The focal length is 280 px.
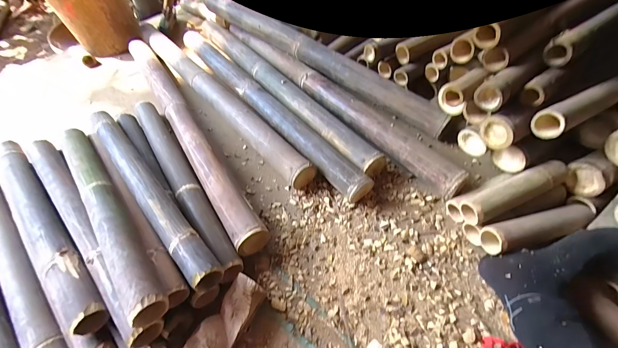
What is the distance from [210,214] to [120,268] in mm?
209

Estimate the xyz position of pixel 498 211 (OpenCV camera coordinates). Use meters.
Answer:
(0.378, 0.075, 0.564)

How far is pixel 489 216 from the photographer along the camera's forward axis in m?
0.557

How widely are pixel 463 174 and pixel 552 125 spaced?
17.8 cm

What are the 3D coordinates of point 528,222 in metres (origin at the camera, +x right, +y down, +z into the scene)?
(0.425, 0.094, 0.548)

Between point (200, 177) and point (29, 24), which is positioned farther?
point (29, 24)

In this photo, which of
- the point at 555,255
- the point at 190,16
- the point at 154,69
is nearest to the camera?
the point at 555,255

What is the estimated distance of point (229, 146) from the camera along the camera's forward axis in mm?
845

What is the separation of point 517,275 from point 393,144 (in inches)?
14.57

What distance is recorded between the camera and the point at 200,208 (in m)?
0.658

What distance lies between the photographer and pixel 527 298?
0.462m

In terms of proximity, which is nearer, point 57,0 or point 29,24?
point 57,0

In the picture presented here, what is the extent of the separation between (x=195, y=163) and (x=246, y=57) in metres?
0.484

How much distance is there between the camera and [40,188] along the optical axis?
669mm

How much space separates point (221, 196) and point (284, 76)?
0.487m

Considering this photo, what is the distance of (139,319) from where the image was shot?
1.428ft

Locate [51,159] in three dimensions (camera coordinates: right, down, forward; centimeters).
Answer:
(-62.7, -3.6, 68.9)

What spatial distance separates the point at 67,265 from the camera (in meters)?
0.535

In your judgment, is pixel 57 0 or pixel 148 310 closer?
pixel 148 310

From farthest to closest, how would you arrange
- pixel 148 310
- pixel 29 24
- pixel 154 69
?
pixel 29 24, pixel 154 69, pixel 148 310

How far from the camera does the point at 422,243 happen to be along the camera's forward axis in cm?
62.5

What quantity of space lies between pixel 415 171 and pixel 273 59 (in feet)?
2.081

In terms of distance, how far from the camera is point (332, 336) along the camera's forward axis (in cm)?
52.5
